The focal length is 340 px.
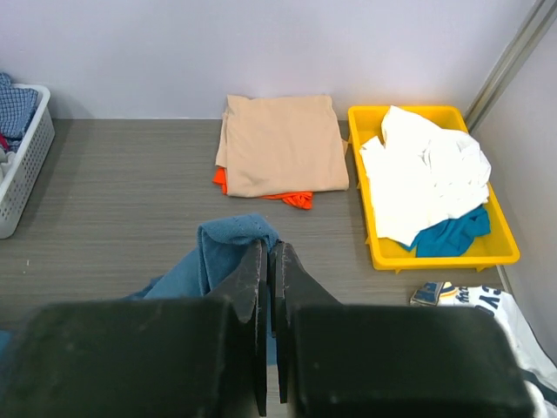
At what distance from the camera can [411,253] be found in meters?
0.627

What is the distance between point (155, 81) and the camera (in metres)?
0.717

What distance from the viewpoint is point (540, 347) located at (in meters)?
0.516

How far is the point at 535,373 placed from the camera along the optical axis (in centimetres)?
48.9

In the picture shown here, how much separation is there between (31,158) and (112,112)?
0.675 feet

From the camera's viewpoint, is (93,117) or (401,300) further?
(93,117)

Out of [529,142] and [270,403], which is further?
[529,142]

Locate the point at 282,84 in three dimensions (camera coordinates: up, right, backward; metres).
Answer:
(0.264, 0.006, -0.722)

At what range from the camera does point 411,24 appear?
0.609 m

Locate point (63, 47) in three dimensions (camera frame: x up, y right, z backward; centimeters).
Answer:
(31.1, -41.7, -65.1)

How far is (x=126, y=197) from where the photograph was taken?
68.9cm

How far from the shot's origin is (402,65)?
680mm

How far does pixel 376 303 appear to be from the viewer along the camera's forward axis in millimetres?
581

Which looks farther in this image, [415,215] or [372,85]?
[372,85]

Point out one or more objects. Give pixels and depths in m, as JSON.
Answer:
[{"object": "tan-beige t-shirt", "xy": [280, 144], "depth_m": 0.712}, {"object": "yellow tray", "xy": [444, 263], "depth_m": 0.556}, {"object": "orange t-shirt", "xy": [291, 198], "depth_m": 0.671}, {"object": "white cloth", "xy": [426, 174], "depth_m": 0.651}]

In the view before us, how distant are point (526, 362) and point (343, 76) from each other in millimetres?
586

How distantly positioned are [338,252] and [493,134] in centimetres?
42.7

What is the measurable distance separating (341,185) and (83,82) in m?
0.587
